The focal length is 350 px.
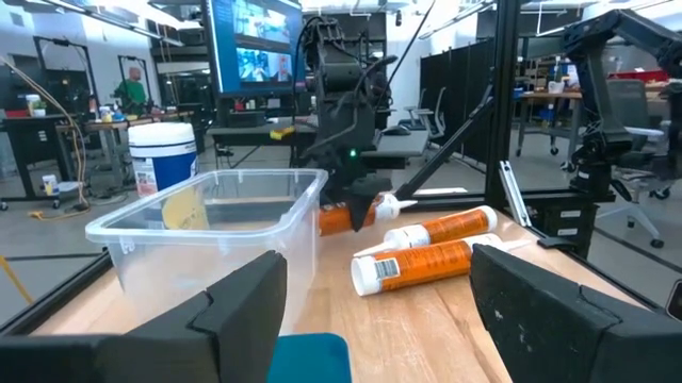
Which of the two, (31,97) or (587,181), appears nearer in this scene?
(587,181)

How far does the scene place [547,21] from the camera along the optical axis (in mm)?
4954

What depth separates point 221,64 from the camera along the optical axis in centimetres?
115.9

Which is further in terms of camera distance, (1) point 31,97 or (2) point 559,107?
(2) point 559,107

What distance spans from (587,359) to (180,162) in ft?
2.08

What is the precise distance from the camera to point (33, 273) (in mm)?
2232

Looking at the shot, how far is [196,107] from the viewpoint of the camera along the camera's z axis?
16.719ft

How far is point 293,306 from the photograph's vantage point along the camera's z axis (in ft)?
1.27

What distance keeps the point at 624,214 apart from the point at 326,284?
11.137ft

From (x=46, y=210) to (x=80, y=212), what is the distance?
0.41 meters

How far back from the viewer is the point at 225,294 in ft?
0.24

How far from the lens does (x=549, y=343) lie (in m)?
0.07

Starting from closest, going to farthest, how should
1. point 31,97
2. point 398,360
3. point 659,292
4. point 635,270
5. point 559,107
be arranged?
point 398,360
point 659,292
point 635,270
point 31,97
point 559,107

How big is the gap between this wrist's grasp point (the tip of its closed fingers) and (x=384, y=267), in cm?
33.8

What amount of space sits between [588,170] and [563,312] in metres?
0.87

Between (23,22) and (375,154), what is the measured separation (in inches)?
208.26

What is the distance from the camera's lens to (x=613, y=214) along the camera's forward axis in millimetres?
2890

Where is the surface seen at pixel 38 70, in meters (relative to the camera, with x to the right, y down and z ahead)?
(-3.189, -1.302, 3.576)

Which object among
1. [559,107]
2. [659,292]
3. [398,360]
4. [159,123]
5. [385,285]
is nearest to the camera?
[398,360]

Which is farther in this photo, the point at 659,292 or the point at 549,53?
the point at 549,53

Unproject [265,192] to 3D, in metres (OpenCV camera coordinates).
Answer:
(-0.116, -0.004, 0.516)

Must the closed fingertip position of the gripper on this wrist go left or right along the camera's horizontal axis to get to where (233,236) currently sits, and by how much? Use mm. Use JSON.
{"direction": "left", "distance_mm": 97}

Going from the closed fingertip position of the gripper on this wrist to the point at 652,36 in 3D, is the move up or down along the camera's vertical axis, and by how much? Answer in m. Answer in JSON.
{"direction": "up", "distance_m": 0.291}

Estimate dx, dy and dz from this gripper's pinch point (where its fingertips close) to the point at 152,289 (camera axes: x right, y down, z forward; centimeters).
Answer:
(-18.2, 6.7, 19.9)

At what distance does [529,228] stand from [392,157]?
53.4 centimetres

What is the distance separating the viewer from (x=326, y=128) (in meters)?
0.50

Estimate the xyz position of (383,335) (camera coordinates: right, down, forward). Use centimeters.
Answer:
(4.3, 15.2, 37.2)
